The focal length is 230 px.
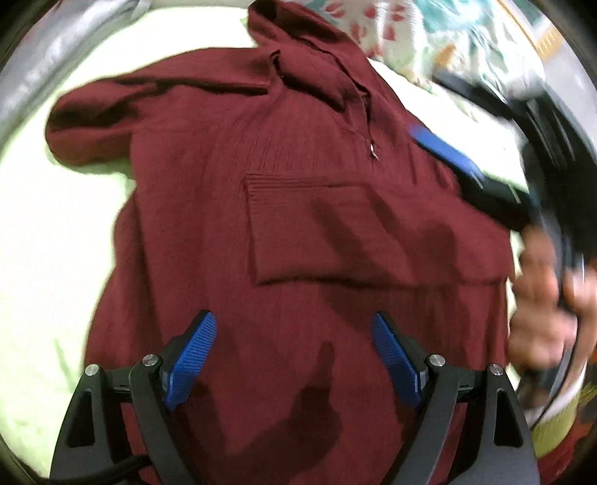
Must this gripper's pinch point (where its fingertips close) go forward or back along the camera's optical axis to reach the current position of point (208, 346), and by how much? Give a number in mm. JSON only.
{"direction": "back", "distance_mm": 33}

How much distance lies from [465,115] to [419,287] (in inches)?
21.97

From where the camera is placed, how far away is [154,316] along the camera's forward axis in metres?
0.112

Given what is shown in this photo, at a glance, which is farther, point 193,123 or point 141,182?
point 193,123

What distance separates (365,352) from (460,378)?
0.096 metres

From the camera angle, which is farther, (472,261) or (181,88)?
(472,261)

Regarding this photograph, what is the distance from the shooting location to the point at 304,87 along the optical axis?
8.71 inches

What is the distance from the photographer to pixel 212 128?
0.163 meters

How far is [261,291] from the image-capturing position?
13.9cm

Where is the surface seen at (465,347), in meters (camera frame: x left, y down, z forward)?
(-0.180, 0.101, 0.176)

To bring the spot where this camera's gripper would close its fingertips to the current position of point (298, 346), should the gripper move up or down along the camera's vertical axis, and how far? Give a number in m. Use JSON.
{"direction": "down", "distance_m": 0.024}

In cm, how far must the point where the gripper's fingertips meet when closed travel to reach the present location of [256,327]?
2.3

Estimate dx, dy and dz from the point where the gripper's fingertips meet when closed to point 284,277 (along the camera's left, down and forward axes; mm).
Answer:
(5, -18, 18)

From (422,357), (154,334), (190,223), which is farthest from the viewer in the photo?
(190,223)

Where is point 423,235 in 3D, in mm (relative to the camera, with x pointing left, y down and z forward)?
(-130, -15, 205)

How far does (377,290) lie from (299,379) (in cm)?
9.1

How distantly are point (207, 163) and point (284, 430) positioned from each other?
7.35 inches

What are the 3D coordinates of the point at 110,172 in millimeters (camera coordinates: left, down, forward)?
(145, -62, 136)

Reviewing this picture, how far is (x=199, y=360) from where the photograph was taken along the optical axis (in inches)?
3.41

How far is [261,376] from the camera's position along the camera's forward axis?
0.398ft

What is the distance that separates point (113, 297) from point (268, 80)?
242mm

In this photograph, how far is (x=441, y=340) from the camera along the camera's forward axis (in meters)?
0.173

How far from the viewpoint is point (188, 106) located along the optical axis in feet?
0.529

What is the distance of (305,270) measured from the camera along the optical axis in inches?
6.13

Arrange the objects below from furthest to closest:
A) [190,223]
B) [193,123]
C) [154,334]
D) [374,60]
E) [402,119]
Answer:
[374,60], [402,119], [193,123], [190,223], [154,334]

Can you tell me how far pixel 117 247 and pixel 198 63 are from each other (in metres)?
0.204

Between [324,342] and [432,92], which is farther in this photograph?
[432,92]
